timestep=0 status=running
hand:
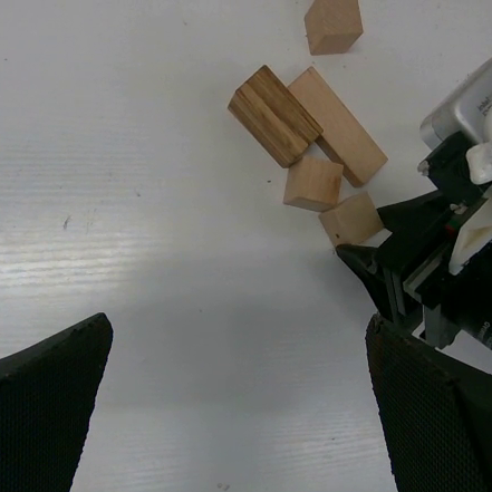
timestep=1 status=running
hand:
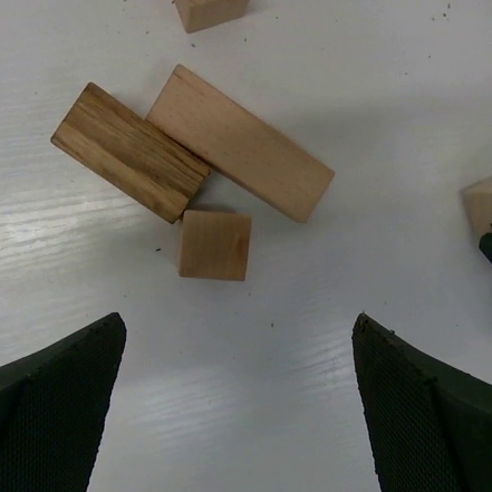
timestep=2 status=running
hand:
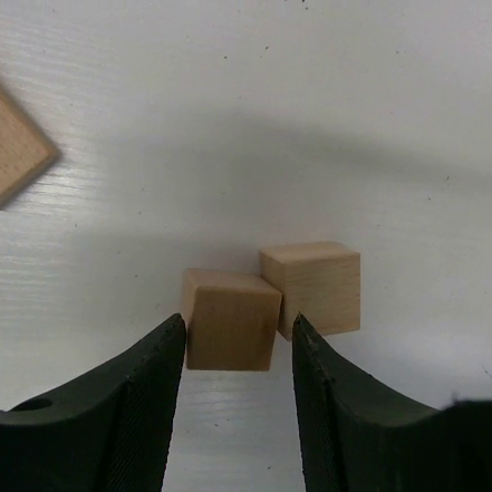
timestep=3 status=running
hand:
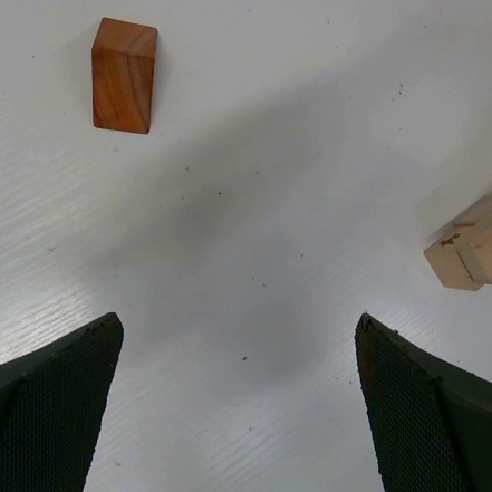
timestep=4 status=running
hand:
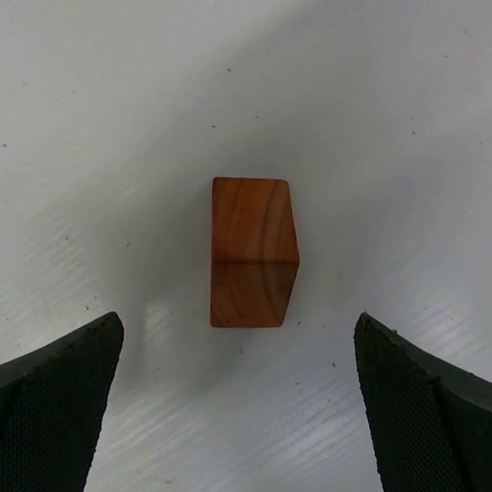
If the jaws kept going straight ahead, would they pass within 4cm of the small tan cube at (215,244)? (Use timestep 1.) yep
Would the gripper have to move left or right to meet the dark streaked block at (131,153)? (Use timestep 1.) left
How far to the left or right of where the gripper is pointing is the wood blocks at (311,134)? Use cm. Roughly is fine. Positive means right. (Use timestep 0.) +4
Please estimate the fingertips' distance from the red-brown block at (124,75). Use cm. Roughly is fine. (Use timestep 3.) 15
